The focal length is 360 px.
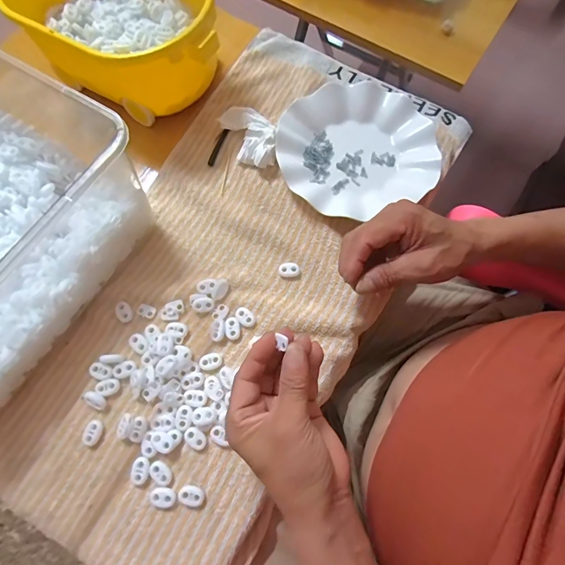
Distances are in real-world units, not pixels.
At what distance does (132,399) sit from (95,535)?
4.38 inches

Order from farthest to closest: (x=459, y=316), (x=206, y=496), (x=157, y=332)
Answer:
(x=459, y=316), (x=157, y=332), (x=206, y=496)

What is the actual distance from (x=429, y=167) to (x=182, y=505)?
16.55 inches

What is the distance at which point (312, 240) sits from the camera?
0.39m

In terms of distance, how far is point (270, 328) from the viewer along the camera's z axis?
1.186 feet

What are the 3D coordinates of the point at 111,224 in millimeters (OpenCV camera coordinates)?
(-154, -53, 323)

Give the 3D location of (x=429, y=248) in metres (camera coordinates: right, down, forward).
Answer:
(0.123, -0.028, 0.293)

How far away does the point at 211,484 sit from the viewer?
0.33 m

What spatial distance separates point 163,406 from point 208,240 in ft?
0.57

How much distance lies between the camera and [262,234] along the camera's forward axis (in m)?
0.39

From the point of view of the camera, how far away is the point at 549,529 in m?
0.22

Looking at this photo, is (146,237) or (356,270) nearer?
(356,270)

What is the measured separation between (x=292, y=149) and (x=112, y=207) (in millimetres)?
205

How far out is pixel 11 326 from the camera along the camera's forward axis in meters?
0.31

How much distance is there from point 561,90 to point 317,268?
1436 millimetres

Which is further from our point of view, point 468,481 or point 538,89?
point 538,89

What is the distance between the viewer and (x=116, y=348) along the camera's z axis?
0.36 m

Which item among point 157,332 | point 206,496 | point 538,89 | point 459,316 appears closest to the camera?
point 206,496

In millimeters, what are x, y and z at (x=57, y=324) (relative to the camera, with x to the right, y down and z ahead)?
(-207, 38, 334)

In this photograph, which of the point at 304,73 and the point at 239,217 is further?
the point at 304,73

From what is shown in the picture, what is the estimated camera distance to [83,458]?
0.34 m

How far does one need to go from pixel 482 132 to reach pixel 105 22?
1.40m

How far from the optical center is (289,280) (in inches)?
14.96
